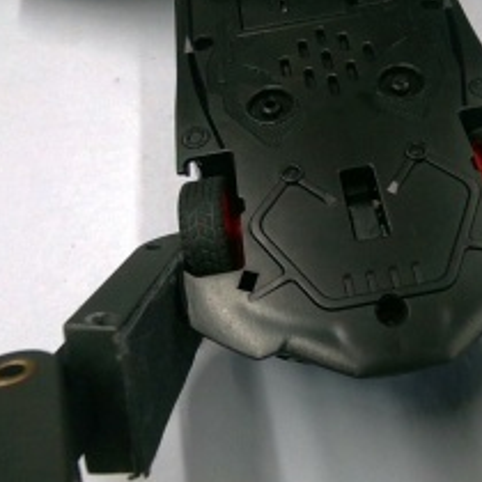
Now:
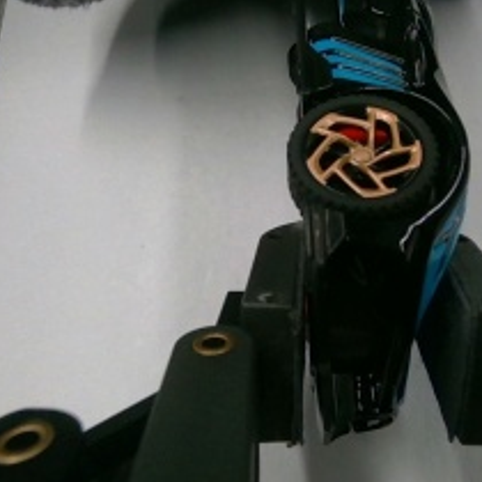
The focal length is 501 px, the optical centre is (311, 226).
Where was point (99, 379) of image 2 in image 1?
hidden
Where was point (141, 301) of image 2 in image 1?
[70, 308]
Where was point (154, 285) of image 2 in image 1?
[86, 289]
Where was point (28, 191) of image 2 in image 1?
out of view
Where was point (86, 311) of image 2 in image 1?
[7, 322]
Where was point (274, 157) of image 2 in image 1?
hidden
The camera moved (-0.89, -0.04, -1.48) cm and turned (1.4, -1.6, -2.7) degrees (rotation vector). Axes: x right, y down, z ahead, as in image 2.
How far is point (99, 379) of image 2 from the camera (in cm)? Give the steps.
In image 1: hidden, so can't triangulate
Depth ≈ 12.4 cm
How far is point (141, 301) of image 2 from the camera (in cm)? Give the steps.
In image 1: (70, 308)
Lens distortion: small
With the camera's turn undone = (70, 308) rotated by (-1.4, 1.6, 2.7) degrees = (82, 308)
Shift in x = 82 - 141 = -59 px
Pixels from centre = 82 - 311 = -229 px
Depth = (focal length × move right - pixels from centre × move ahead) / shift = (501 × (-0.89) - (-229) × (-1.48)) / (-59) = (-445.89 - 338.92) / (-59) = -784.81 / (-59) = 13.3 cm
